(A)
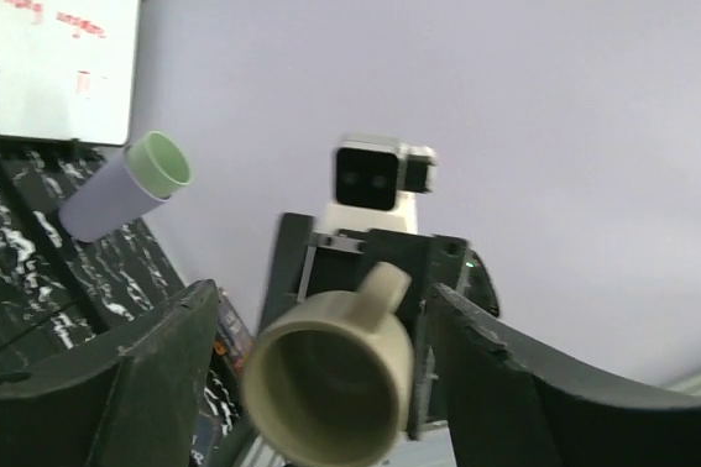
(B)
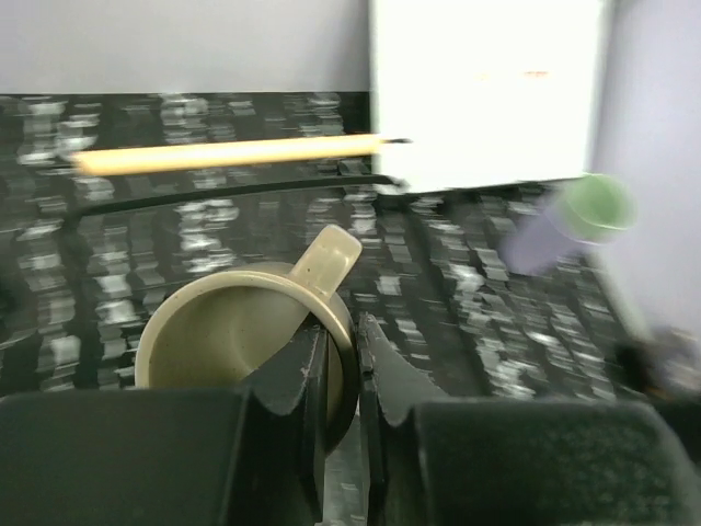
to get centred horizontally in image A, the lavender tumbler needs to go right.
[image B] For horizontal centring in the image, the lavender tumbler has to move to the left.
